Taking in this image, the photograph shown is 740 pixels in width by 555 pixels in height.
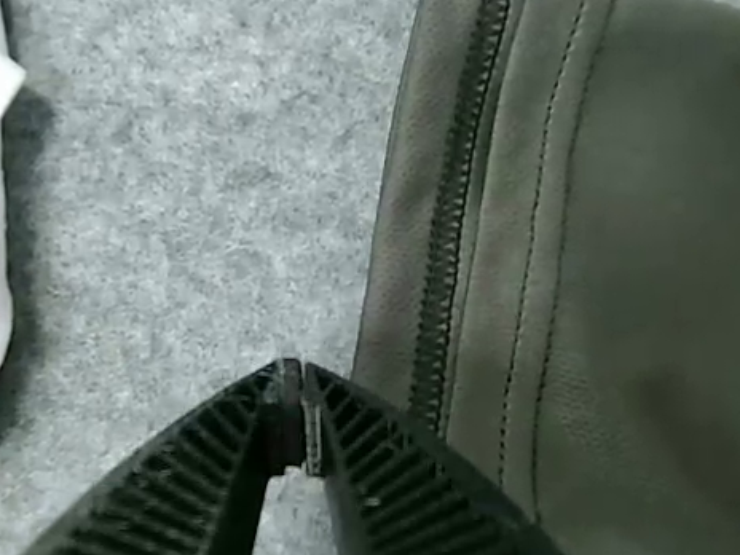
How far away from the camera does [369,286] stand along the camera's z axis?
149 millimetres

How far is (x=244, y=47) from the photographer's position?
161 millimetres

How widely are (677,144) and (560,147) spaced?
0.077ft

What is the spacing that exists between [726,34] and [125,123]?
0.13 meters

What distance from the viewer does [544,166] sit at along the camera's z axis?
0.15 meters

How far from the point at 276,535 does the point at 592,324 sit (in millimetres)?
77

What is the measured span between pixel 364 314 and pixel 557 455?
47 millimetres

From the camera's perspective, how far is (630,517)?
14.6 cm

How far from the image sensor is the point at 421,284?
0.490ft

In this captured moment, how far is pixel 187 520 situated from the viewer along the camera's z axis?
90mm

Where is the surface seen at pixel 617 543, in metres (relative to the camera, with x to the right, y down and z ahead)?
(0.048, 0.051, 0.145)

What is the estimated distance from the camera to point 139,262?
0.513 ft

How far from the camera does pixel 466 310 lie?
0.488 feet

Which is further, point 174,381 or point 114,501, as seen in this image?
point 174,381

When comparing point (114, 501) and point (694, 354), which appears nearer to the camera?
point (114, 501)

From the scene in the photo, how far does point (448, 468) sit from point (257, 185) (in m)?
0.08

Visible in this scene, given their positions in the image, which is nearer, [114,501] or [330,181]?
[114,501]

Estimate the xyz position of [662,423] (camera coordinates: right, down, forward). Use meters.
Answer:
(0.057, 0.029, 0.147)

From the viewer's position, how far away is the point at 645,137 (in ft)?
0.50

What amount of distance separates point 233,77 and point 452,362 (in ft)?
0.26

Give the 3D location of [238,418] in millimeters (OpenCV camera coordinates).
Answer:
(-21, 22, 113)
